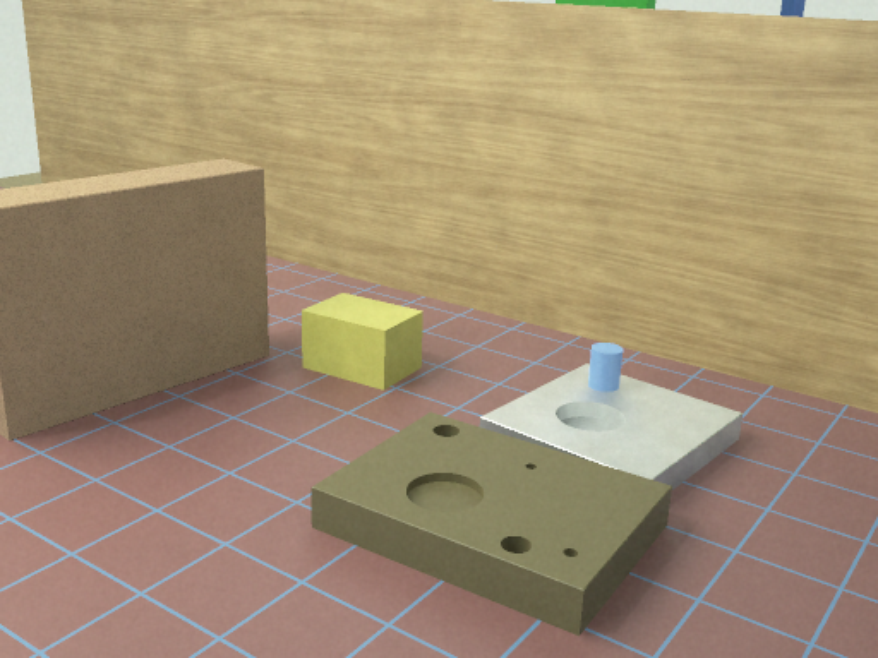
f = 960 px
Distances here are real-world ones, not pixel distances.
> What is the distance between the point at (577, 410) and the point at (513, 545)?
17 centimetres
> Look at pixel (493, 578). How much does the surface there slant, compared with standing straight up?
0°
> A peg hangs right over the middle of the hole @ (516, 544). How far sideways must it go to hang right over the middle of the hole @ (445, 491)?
6 centimetres
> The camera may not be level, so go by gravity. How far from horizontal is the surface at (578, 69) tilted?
90°
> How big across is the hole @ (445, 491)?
4 centimetres
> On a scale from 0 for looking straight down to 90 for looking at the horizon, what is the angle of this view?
70°
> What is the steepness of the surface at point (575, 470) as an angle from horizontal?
0°
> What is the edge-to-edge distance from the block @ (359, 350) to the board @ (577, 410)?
10 centimetres
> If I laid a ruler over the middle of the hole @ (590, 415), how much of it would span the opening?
4 centimetres
